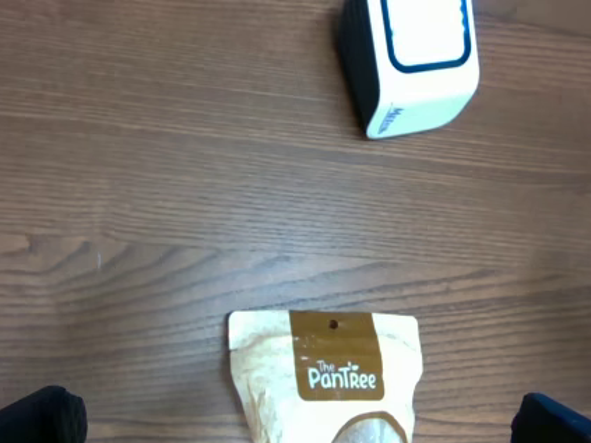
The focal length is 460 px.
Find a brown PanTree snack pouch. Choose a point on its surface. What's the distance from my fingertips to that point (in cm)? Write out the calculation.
Where the fingertips would meet: at (291, 413), depth ~ 9.5 cm
Brown PanTree snack pouch: at (326, 365), depth ~ 31.5 cm
Ahead = object depth - fingertip depth = 31.5 - 9.5 = 22.0 cm
Right of the fingertips ~ 2.2 cm
Down from the fingertips ~ 4.4 cm
Total distance = sqrt(ahead**2 + right**2 + down**2) = sqrt(22.0**2 + 2.2**2 + 4.4**2) = 22.5 cm
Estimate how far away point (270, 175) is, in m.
0.364
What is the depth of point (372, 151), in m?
0.390
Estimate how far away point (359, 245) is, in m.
0.372
